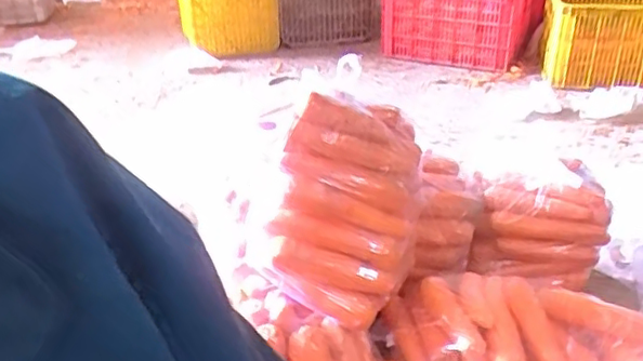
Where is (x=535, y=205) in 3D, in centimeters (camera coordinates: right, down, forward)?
(38.9, 4.6, 120.7)

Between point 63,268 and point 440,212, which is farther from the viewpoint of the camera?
point 440,212

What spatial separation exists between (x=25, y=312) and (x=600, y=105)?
8.288 ft

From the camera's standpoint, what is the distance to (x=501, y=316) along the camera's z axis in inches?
39.85

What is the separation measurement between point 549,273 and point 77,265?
1167 mm

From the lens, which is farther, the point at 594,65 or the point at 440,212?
the point at 594,65

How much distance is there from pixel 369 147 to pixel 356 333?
288 mm

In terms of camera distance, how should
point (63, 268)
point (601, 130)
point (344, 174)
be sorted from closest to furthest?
point (63, 268) → point (344, 174) → point (601, 130)

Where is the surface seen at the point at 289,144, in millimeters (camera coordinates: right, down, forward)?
(-48, -55, 1003)

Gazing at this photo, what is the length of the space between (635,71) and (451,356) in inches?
74.40

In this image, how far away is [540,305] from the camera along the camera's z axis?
1042 millimetres

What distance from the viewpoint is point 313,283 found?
3.387 feet

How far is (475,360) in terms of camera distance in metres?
0.970

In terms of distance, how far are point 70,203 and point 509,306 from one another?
0.950 metres

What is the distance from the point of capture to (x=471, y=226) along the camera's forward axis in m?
1.230

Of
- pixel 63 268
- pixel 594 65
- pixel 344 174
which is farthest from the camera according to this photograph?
pixel 594 65

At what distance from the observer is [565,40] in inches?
106.61

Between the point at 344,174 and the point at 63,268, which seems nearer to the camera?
the point at 63,268

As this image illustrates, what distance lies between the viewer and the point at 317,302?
40.58 inches

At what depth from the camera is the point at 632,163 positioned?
1.808 m

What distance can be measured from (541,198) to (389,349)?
1.297ft

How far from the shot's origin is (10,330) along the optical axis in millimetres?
169

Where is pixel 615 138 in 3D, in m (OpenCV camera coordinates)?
(0.931, -0.132, 2.098)
